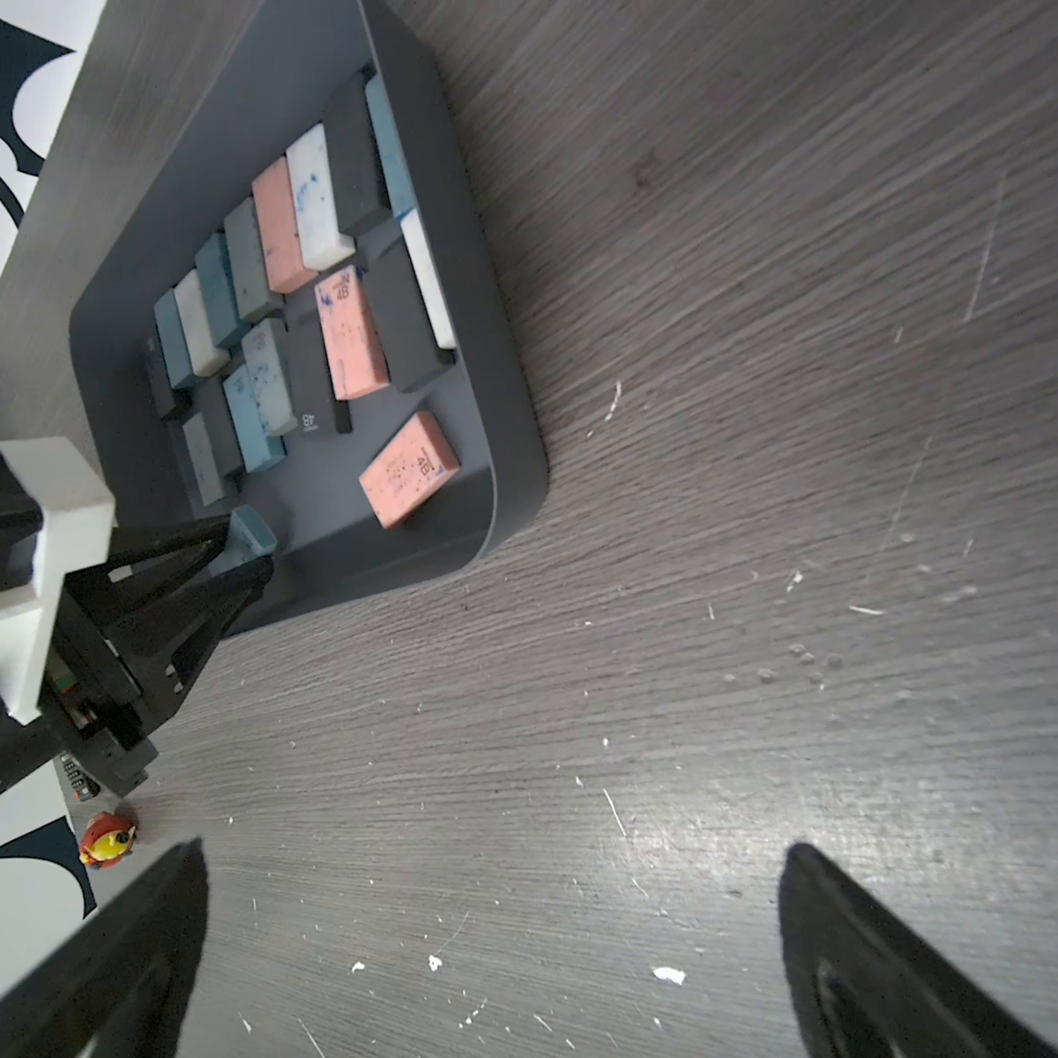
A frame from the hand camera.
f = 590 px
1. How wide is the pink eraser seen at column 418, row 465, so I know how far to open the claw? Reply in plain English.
Best guess: 0.027 m.
